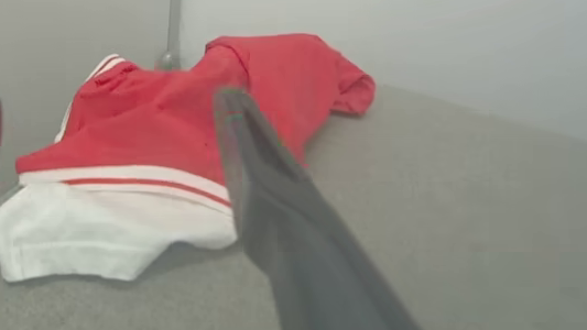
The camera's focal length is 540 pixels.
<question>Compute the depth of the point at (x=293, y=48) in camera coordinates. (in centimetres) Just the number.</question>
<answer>42.7</answer>
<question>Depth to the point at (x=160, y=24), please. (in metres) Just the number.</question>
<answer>0.793</answer>
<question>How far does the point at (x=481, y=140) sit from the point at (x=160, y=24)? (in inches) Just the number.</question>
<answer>19.3</answer>
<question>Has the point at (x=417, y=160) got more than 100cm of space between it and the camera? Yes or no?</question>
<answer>No</answer>
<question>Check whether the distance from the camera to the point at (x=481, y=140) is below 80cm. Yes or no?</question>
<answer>Yes</answer>
